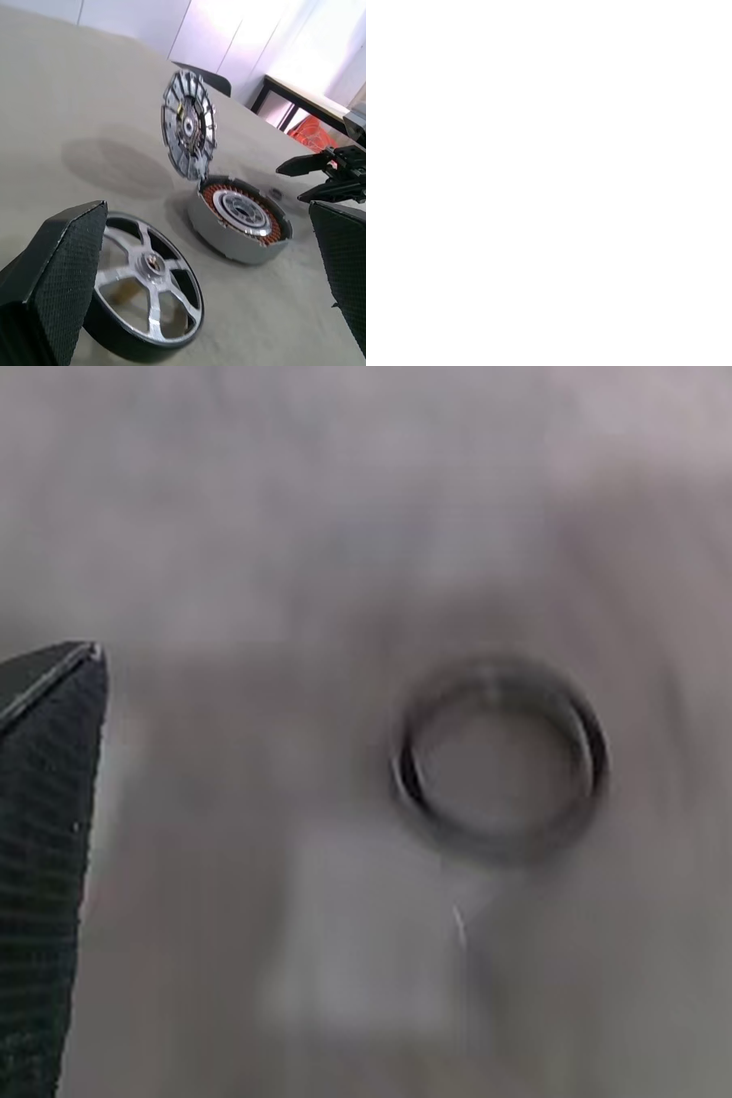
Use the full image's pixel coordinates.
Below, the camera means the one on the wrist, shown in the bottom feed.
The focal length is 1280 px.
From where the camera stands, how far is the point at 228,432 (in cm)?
14.5

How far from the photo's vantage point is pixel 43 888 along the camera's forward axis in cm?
8.9

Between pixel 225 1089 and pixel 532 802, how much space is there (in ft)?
0.127

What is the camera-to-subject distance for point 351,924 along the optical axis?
0.397 feet

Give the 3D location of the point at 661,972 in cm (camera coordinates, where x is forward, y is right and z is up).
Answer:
(11.8, 2.6, -2.1)

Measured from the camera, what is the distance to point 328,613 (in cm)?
13.5

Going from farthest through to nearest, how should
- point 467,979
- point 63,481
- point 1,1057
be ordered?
point 63,481, point 467,979, point 1,1057

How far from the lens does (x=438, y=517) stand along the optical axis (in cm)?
14.0

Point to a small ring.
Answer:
(500,756)

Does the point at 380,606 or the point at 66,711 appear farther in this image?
the point at 380,606

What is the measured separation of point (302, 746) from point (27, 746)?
0.048 meters

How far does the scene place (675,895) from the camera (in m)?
0.121

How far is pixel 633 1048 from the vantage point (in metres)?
0.115

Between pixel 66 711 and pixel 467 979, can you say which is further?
pixel 467 979

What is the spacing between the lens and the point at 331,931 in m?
0.121

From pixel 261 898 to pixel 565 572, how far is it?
0.155 ft

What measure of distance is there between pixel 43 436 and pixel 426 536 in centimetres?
4.6

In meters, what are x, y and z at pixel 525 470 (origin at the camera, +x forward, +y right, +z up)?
(0.143, 0.018, 0.029)
